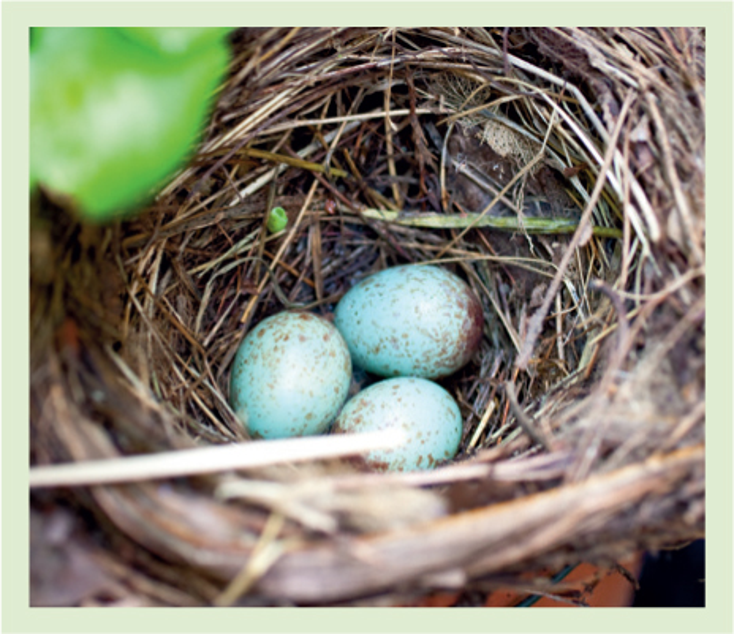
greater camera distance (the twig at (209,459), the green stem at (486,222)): The green stem
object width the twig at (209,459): 0.003 meters
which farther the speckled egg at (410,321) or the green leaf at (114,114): The speckled egg
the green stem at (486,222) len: 0.051 meters
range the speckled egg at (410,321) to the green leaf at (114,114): 0.075 meters
